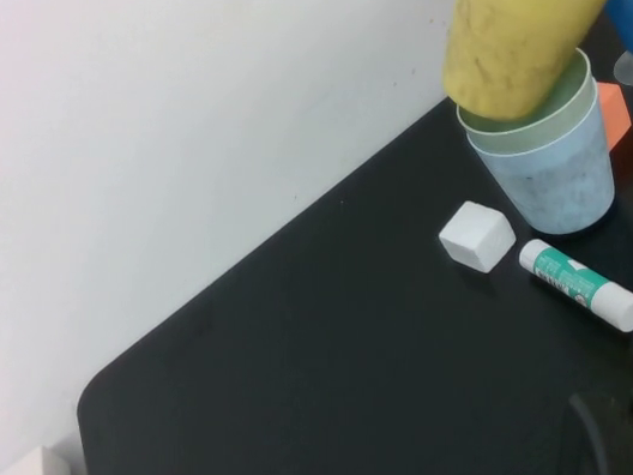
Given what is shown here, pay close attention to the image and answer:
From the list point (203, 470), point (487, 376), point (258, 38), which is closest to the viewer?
point (487, 376)

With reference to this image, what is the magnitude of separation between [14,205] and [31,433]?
0.220 metres

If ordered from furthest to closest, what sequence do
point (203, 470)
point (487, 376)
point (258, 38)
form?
point (258, 38)
point (203, 470)
point (487, 376)

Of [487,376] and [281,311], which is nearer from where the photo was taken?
[487,376]

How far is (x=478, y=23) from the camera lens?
0.350 meters

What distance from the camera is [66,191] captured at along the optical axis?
559mm

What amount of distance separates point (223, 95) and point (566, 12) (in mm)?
311

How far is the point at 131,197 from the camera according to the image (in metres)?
0.584

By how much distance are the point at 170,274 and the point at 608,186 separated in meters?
0.361

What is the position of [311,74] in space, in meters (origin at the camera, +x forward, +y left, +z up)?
(0.603, 0.004, 0.133)

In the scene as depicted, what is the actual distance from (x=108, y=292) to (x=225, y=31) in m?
0.233

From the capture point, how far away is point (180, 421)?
1.800 ft

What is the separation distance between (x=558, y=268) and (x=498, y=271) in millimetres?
54

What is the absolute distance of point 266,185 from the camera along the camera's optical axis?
633 mm

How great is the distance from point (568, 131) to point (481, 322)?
0.131 m

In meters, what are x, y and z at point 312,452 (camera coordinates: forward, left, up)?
(0.462, 0.003, -0.137)

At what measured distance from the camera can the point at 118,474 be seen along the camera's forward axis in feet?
1.783

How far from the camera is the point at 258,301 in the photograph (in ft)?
1.966

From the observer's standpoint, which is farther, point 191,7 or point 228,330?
point 228,330

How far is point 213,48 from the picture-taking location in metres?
0.557

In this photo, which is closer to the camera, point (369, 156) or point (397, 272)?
point (397, 272)

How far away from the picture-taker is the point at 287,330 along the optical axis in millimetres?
556

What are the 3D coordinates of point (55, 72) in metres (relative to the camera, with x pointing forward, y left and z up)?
(0.517, 0.179, 0.113)
